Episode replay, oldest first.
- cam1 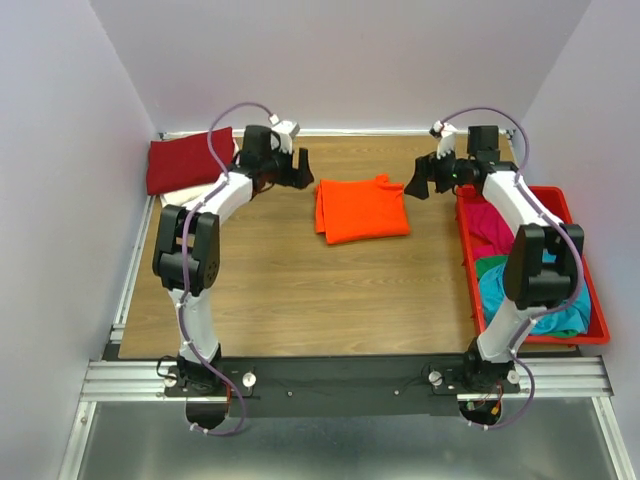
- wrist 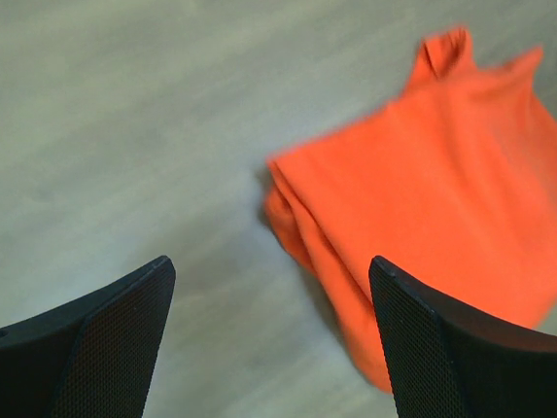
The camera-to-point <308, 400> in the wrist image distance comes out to 256 mm.
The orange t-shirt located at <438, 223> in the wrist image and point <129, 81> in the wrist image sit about 235 mm from each other.
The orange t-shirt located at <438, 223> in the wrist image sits 268 mm from the camera.
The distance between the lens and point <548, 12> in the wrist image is 360 mm.
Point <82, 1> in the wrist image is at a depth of 259 mm.
